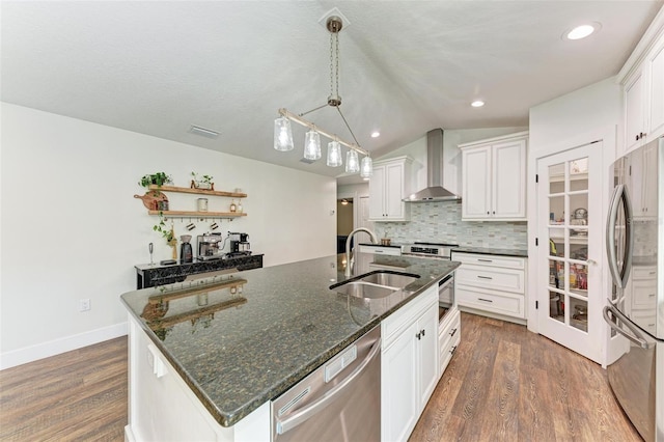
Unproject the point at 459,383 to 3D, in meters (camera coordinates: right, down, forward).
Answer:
(1.03, 1.32, 2.08)

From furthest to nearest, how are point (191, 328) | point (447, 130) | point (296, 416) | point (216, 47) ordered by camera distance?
point (447, 130), point (216, 47), point (191, 328), point (296, 416)

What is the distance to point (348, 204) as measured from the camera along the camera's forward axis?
8703mm

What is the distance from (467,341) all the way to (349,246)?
1829mm

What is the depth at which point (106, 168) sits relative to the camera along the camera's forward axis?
2891 millimetres

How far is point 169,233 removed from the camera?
3.33m

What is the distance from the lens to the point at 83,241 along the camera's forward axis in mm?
2756

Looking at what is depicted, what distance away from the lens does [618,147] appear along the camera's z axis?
2.28 metres

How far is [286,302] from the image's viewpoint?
128 centimetres

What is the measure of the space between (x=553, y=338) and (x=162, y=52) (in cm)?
462

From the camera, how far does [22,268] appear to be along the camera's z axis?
2.44m

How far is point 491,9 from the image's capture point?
1.67 meters

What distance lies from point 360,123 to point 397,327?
3.21 m

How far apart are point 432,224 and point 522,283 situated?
5.50ft

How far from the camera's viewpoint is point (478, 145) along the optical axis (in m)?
3.72

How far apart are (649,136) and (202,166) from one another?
4.49 metres

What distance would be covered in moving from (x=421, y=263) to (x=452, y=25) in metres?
1.87

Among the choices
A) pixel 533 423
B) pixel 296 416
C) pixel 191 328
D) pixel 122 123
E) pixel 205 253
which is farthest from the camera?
pixel 205 253

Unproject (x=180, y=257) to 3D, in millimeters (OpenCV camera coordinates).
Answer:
(-1995, 483, 3373)

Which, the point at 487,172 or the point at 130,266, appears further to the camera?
the point at 487,172

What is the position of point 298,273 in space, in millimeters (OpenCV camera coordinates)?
(-251, 390, 1913)

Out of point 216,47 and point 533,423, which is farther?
point 216,47

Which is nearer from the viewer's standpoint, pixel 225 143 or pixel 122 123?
pixel 122 123
